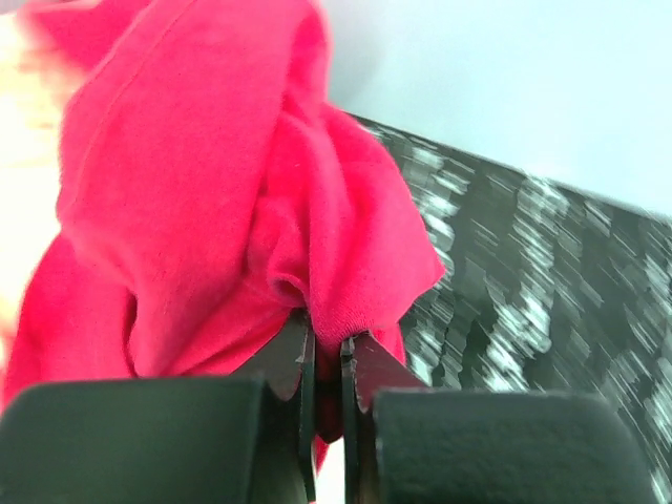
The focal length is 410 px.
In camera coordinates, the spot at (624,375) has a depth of 0.50 meters.
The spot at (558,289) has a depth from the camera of 0.51 meters.
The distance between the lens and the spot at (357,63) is 0.42 meters.
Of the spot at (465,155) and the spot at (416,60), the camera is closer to the spot at (416,60).
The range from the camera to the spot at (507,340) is 0.49 meters.
